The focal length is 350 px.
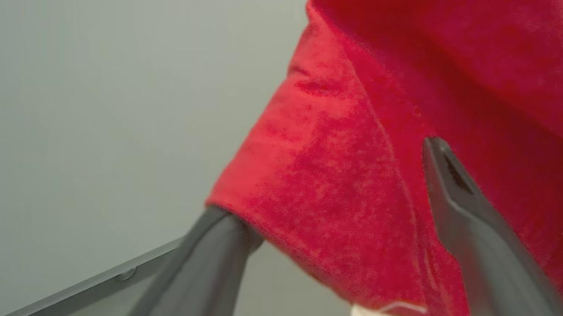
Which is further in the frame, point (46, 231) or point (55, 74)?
point (46, 231)

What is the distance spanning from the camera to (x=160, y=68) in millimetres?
508

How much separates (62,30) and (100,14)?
0.04m

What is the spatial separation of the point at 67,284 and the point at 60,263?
0.05 meters

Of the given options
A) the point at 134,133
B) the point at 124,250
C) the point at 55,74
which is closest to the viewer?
the point at 55,74

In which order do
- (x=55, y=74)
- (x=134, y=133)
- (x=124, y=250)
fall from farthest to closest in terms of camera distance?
1. (x=124, y=250)
2. (x=134, y=133)
3. (x=55, y=74)

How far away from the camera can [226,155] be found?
63.1 centimetres

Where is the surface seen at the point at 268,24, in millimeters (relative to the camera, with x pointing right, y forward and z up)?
(-19, 535, 208)

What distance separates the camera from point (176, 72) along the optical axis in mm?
519

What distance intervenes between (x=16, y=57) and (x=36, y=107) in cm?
6.4

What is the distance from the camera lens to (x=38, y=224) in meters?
0.56

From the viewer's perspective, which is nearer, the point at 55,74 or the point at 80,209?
the point at 55,74

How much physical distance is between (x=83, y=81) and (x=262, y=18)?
0.25 metres

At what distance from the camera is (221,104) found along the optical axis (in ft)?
1.89

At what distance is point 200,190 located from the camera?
64.9cm

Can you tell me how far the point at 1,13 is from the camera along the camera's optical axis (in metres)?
0.41

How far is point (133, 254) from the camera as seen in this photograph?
66.1cm

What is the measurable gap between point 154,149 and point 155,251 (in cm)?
21.3

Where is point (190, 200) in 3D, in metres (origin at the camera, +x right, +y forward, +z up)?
(-0.153, 0.651, -0.071)

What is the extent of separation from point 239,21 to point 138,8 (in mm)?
132

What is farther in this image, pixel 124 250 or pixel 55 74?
pixel 124 250

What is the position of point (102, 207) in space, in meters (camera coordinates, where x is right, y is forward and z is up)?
(-0.269, 0.588, -0.074)

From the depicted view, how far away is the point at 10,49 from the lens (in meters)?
0.43
